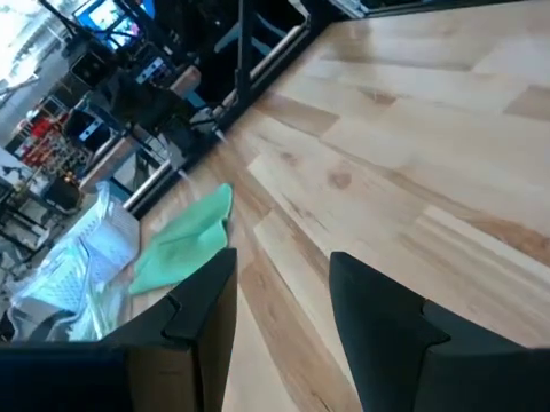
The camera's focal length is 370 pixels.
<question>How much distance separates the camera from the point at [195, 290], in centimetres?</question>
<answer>Looks like 7.8 centimetres.</answer>
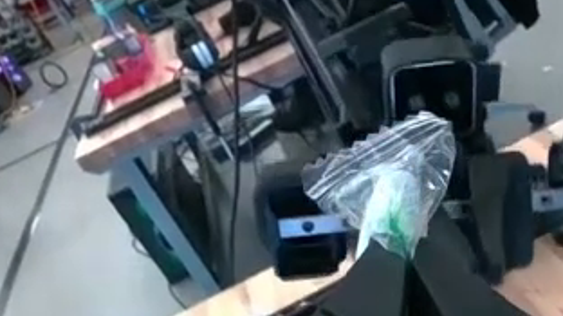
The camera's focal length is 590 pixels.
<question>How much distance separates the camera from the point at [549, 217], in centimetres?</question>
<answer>Looks like 28.9 centimetres.</answer>
